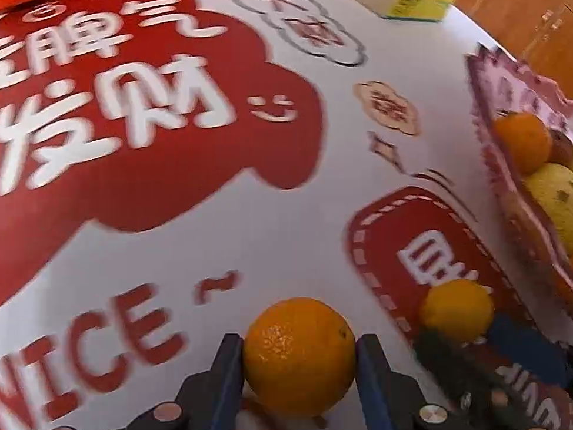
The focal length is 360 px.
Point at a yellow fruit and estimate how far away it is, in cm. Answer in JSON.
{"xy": [301, 344], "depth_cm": 10.7}
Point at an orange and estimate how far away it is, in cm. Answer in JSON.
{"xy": [526, 137], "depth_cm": 17.7}
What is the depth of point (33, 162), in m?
0.142
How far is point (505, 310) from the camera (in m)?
0.191
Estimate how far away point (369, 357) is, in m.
0.104
